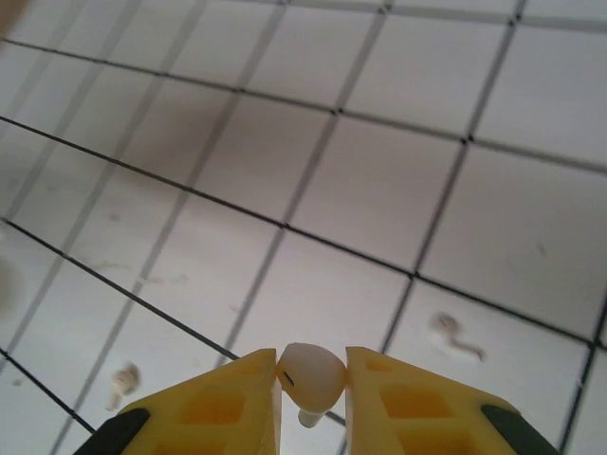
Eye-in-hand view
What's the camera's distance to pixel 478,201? ~24.0 cm
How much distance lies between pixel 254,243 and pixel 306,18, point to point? ~21.1 cm
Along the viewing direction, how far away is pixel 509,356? ~20.9 cm
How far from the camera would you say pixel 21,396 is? ~31.4 cm
